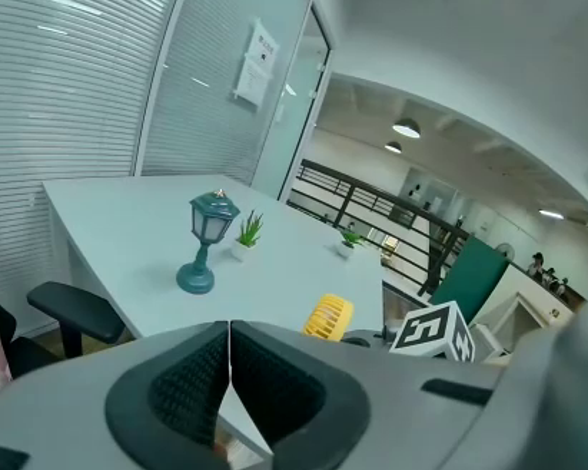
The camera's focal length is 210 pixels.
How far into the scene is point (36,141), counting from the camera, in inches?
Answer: 12.0 in.
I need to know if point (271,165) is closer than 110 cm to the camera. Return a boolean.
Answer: False
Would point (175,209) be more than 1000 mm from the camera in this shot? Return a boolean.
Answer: False
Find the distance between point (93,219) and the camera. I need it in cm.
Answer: Maybe 36.8 cm.
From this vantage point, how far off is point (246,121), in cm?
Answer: Depth: 131.3 cm.
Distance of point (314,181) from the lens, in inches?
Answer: That's 132.2 in.
